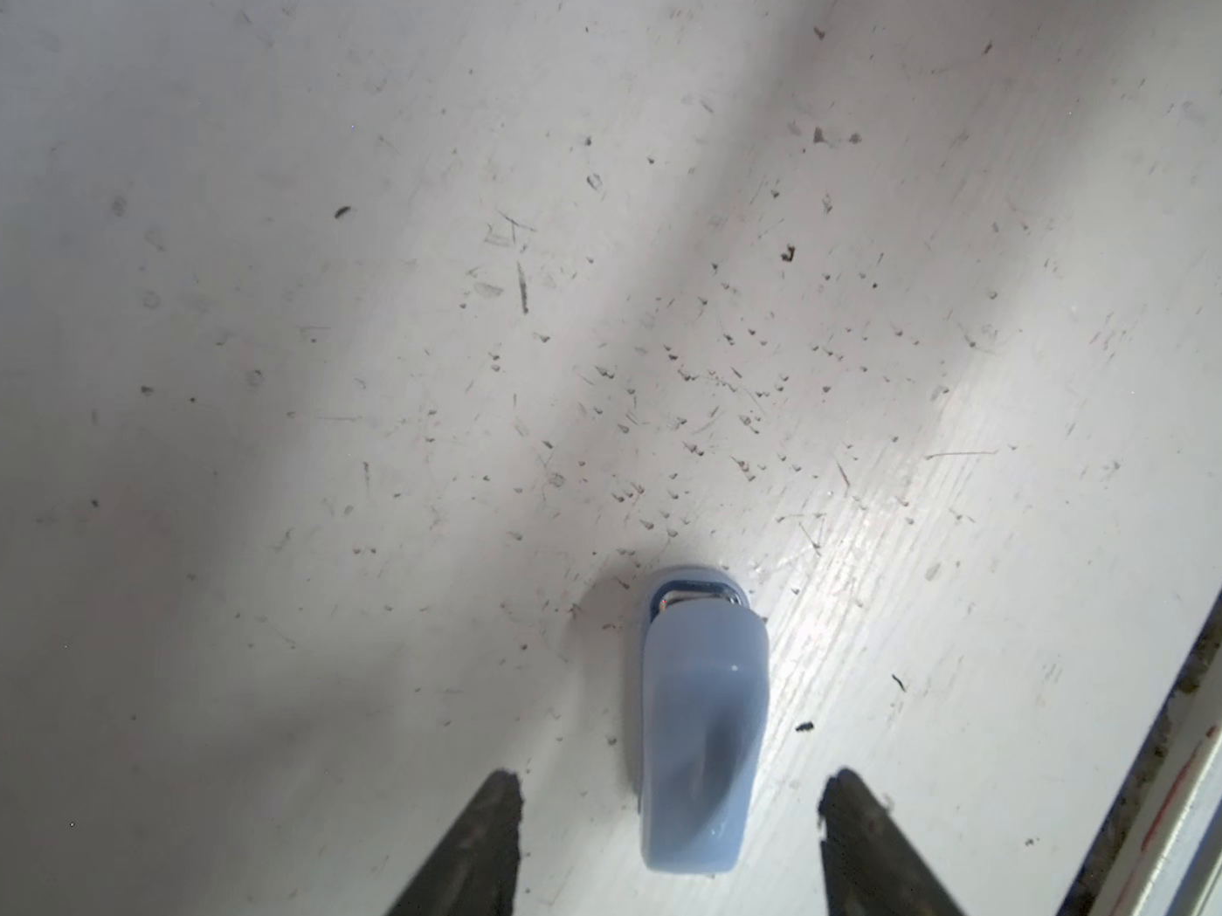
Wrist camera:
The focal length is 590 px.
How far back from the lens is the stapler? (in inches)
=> 4.7 inches
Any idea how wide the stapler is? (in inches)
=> 1.0 inches
